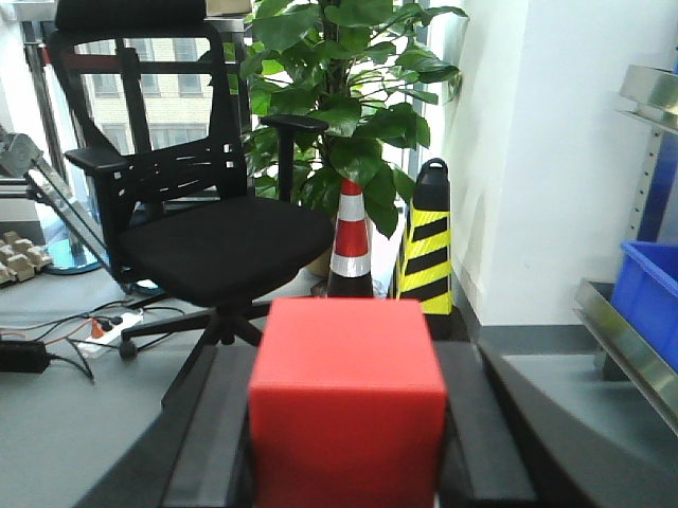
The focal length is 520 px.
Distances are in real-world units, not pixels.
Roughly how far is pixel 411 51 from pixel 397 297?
38.34 inches

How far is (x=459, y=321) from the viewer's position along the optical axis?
5.876 ft

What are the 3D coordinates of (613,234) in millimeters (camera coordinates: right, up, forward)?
(773, 2, 1484)

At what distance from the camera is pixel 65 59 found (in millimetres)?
1382

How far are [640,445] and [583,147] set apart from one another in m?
0.78

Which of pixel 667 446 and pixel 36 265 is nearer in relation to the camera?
pixel 667 446

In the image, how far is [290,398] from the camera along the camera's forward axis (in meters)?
0.08

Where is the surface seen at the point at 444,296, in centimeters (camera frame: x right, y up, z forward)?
(33.3, -19.6, 165.6)

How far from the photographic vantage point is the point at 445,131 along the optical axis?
6.689ft

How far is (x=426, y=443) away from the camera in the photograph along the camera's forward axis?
8.1 centimetres

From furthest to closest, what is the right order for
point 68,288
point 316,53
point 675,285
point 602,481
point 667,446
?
1. point 68,288
2. point 316,53
3. point 667,446
4. point 675,285
5. point 602,481

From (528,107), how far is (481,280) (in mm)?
546

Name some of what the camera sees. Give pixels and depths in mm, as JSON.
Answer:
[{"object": "magnetic block", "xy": [348, 407], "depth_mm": 79}, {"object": "blue bin", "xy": [648, 296], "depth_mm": 1172}]

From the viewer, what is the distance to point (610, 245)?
1499 millimetres

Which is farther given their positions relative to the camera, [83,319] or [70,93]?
[83,319]

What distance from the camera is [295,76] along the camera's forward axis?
1.66 metres

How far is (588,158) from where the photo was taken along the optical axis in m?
1.41

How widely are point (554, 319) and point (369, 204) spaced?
0.72 m
